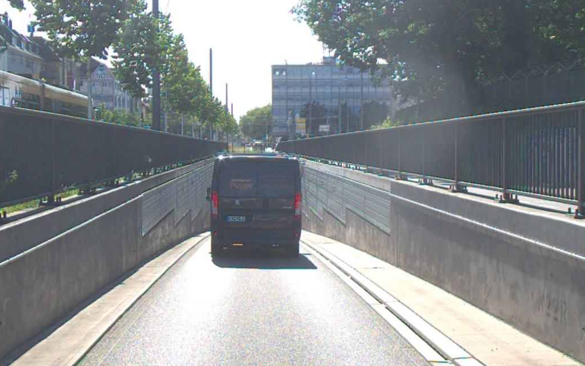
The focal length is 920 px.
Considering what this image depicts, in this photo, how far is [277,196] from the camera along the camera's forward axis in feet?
64.7

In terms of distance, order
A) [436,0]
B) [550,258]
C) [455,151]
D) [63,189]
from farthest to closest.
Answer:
[436,0]
[455,151]
[63,189]
[550,258]

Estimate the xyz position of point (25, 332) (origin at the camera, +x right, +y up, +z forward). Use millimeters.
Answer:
(-2391, -1279, 8181)

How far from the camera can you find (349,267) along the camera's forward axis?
686 inches

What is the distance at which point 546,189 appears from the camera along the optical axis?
9.67 meters

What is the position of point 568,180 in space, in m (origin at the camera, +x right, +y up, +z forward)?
(2.66, 0.02, 8.91)

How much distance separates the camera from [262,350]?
27.7 feet

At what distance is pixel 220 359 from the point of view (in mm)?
7969

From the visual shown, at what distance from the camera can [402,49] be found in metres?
47.0

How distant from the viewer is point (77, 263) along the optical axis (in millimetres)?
10763

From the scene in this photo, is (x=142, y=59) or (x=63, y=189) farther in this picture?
(x=142, y=59)

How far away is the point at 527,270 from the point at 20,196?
5164 mm

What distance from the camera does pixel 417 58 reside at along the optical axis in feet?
156

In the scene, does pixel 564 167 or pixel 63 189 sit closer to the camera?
pixel 564 167

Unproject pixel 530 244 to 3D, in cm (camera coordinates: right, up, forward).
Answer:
(240, -59, 935)

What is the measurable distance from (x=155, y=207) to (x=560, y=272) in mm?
12678

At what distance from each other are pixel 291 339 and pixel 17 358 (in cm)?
268

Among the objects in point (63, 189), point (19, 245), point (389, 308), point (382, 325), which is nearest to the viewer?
point (19, 245)

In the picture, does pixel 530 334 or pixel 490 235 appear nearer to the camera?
pixel 530 334

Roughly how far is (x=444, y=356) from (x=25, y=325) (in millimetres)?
3772

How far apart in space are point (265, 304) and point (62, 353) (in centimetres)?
419

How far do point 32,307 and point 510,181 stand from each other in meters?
5.65

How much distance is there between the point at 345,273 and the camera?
53.9 ft
